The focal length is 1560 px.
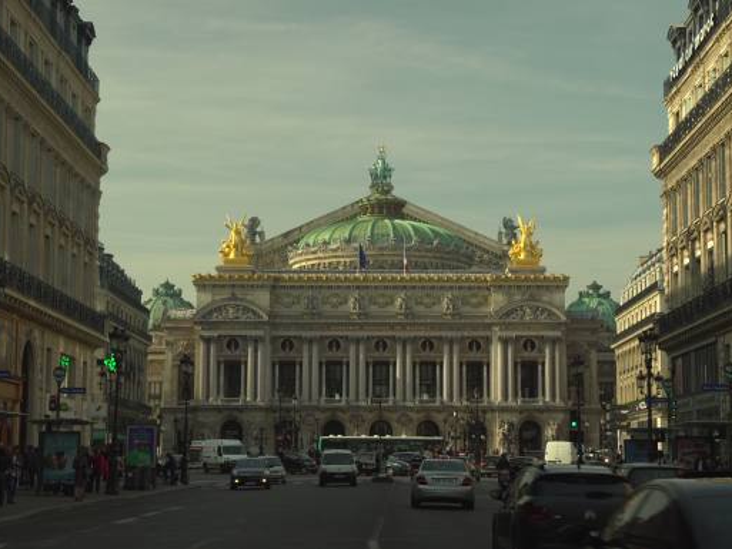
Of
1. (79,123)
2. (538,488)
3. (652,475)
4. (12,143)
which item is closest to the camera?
(538,488)

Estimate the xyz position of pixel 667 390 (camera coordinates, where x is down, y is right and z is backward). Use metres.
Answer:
(5.24, 13.66, -70.43)

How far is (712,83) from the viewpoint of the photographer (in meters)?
64.6

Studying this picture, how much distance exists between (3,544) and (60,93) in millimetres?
42478

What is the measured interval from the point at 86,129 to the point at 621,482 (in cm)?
5372

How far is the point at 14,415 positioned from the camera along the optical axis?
159 feet

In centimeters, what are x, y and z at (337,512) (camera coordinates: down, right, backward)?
(655, -78, -4276)

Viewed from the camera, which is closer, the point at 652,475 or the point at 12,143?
the point at 652,475

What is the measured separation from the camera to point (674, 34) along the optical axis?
7586 centimetres

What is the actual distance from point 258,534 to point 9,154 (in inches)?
1218

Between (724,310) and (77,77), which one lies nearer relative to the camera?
(724,310)

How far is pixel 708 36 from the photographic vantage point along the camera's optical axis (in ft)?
218

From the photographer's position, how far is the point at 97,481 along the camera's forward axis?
6345cm

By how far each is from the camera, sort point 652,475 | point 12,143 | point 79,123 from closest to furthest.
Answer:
1. point 652,475
2. point 12,143
3. point 79,123

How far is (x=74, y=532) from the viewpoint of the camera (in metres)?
32.9

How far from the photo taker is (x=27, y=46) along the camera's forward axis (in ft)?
204

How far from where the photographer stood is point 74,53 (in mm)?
71695

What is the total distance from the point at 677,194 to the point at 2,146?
32752 millimetres

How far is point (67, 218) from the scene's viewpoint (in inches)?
2764

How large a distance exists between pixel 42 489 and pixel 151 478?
48.3ft

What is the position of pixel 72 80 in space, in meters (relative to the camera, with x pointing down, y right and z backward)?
(-8.89, -13.46, -71.38)

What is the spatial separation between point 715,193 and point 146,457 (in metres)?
27.3

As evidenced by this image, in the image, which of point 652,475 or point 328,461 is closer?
point 652,475
